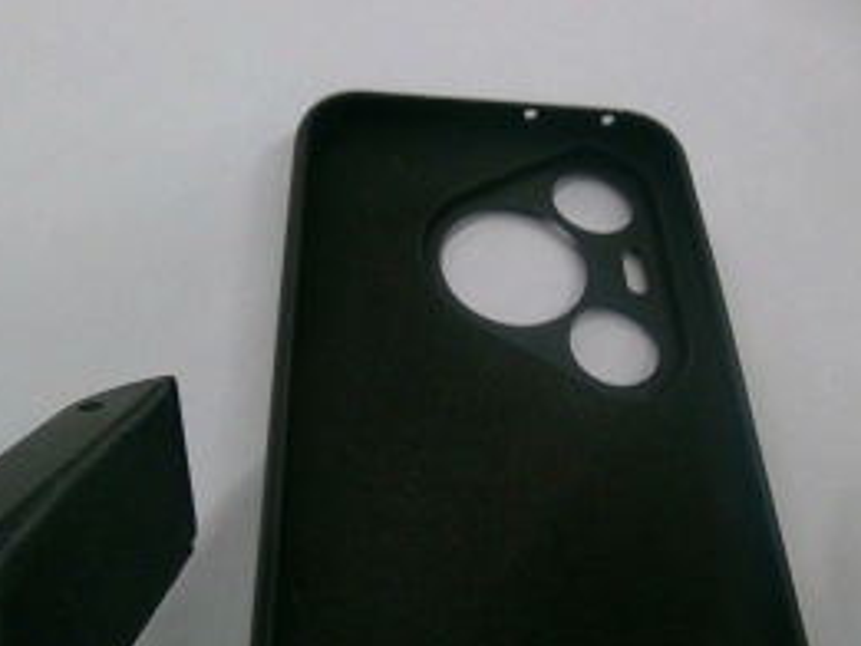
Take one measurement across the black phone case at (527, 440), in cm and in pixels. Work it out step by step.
True span ~ 8.3 cm
Edge pixels: (272, 440), (757, 440)
Apparent span = 757 - 272 = 485 px
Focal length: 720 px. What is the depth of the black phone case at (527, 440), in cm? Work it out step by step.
Depth = focal length * true span / apparent span = 720 * 8.3 / 485 = 12.3 cm
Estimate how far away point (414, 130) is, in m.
0.15
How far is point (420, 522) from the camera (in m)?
0.11
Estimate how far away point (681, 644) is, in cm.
10.8
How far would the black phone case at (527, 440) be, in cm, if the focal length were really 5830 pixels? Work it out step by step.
Depth = focal length * true span / apparent span = 5830 * 8.3 / 485 = 99.8 cm
